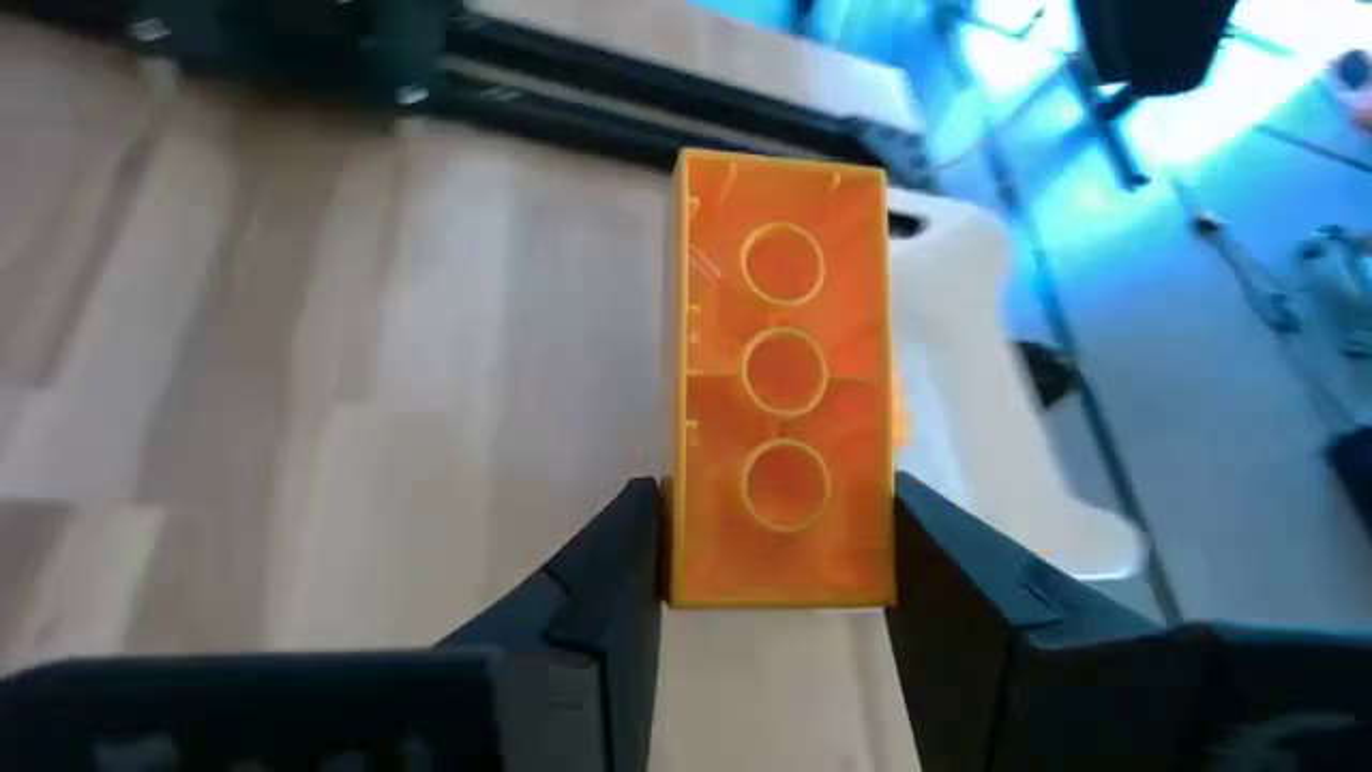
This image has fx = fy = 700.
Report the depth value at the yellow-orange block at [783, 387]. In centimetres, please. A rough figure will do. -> 10
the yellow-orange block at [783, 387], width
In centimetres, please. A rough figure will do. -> 3
